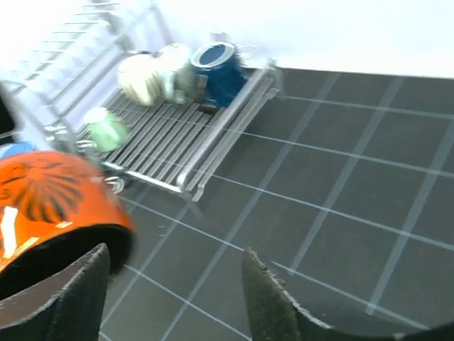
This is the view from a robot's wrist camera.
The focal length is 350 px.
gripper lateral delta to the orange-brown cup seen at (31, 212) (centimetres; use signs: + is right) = -6
